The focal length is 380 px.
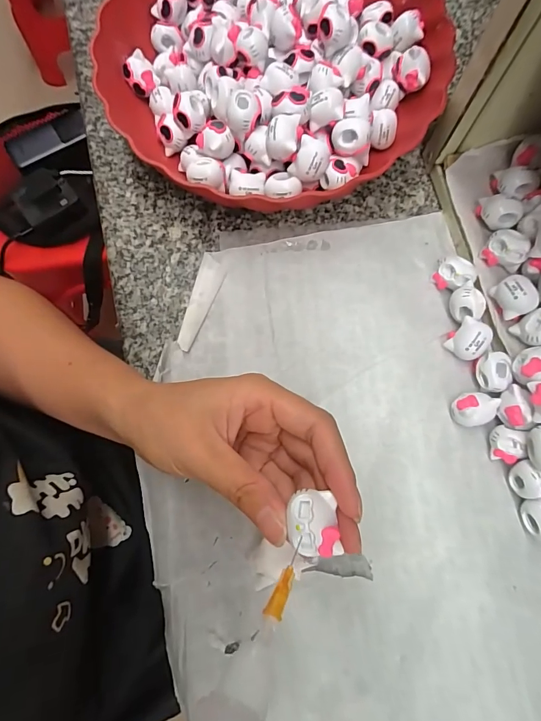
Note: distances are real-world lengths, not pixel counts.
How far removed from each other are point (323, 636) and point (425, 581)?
0.222 ft

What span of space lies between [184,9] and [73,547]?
1.282 ft

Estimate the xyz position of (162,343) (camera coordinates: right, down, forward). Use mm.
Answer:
(-75, -12, 261)

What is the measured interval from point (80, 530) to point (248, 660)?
152 mm

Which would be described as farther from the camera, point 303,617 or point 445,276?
point 445,276

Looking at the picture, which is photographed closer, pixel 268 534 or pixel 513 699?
pixel 268 534

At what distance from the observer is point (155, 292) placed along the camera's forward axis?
27.0 cm

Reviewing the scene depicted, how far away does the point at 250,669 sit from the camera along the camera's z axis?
111 mm

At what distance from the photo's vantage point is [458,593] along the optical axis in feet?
0.722

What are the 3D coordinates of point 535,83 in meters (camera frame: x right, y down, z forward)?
(0.151, -0.158, 0.215)

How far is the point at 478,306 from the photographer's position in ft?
0.792

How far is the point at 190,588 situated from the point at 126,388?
0.127 meters

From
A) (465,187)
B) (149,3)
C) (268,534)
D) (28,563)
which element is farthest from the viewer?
(149,3)

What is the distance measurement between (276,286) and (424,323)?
4.15 inches

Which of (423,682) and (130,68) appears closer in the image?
(423,682)

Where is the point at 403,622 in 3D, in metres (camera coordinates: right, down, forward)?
(0.077, 0.151, 0.217)

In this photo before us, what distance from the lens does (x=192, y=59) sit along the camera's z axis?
286 millimetres

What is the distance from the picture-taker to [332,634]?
0.712 feet

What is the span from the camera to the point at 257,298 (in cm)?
26.5

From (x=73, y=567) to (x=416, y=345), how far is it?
0.247 m

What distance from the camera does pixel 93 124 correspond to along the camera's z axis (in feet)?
1.000

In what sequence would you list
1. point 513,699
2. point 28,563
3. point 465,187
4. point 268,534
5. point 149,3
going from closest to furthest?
1. point 268,534
2. point 28,563
3. point 513,699
4. point 465,187
5. point 149,3

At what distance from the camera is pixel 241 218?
0.280m
